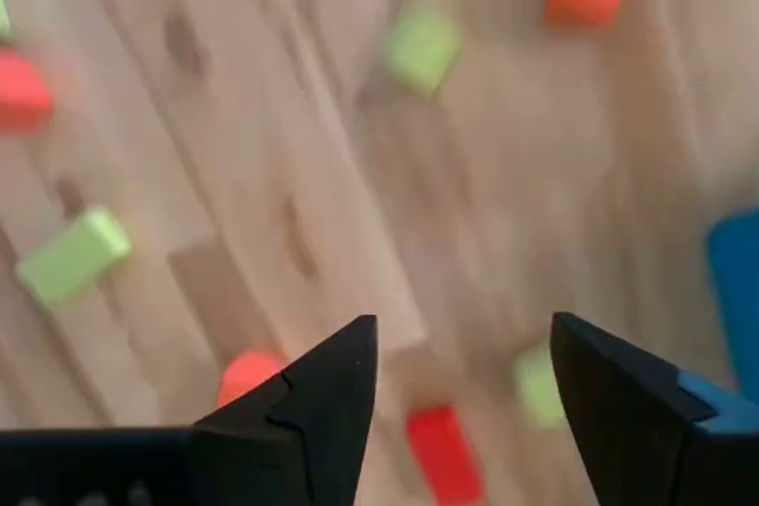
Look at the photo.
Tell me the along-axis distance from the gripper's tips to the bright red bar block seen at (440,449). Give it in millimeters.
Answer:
Roughly 120 mm ahead of the tips.
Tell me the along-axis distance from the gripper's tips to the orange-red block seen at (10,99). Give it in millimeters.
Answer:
Roughly 148 mm ahead of the tips.
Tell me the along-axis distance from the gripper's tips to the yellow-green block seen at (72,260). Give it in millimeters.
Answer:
Roughly 145 mm ahead of the tips.
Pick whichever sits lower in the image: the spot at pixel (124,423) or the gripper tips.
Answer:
The spot at pixel (124,423) is lower in the image.
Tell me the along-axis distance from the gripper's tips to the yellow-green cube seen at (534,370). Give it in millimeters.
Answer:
Roughly 112 mm ahead of the tips.
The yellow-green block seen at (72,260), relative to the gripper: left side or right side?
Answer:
The answer is left.
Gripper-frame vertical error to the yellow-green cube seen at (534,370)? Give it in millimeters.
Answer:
For the arm to point straight at the yellow-green cube seen at (534,370), its up/down shift in the end effector's frame is 89 mm down.
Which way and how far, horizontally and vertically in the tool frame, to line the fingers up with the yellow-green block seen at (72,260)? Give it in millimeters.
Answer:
It's 215 mm left and 39 mm down in the gripper's frame.
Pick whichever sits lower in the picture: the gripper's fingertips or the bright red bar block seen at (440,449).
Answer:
The bright red bar block seen at (440,449) is lower in the picture.
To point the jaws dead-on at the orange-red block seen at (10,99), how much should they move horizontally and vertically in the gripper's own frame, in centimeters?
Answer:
In the gripper's frame, pointing the fingers straight at the orange-red block seen at (10,99) calls for a shift of 22.4 cm left and 4.9 cm up.
